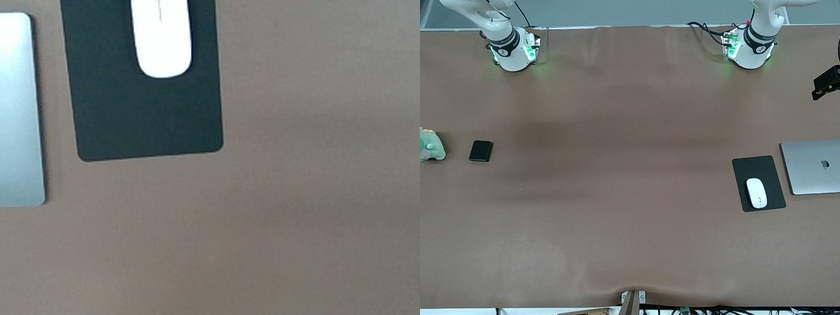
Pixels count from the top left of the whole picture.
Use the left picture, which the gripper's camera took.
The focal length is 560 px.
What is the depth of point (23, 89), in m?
0.604
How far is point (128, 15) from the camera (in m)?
0.594
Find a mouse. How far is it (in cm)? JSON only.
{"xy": [161, 20], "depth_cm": 58.2}
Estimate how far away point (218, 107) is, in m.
0.619
